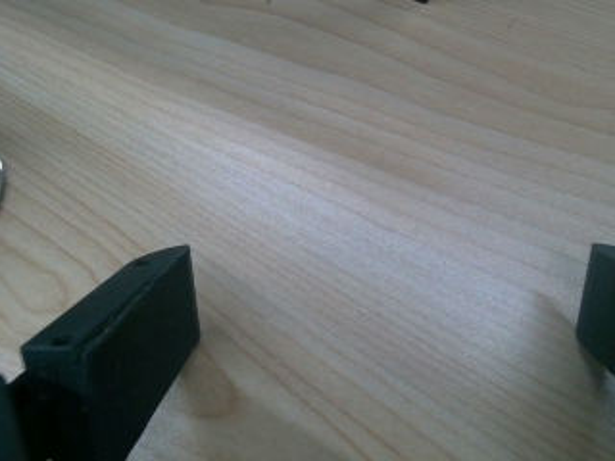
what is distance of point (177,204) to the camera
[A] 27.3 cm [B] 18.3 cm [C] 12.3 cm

C

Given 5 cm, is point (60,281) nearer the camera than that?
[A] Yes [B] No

B

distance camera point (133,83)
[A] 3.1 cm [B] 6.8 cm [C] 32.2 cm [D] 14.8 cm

D

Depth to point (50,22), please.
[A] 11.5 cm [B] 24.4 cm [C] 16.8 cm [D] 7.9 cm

C

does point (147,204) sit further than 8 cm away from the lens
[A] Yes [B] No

A

